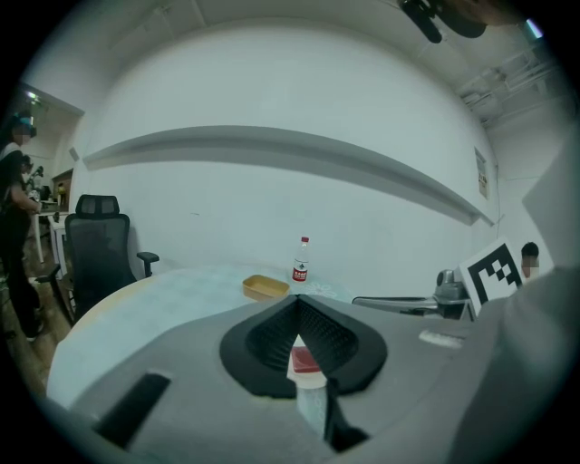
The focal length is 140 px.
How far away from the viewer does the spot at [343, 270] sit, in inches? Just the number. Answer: 32.9
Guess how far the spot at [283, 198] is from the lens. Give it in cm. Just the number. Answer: 79.1
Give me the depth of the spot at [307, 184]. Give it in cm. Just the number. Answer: 78.6
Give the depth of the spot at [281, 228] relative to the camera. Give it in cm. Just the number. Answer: 80.6
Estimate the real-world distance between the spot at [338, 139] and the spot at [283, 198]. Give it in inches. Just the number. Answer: 17.6
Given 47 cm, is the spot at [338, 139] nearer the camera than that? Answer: No.
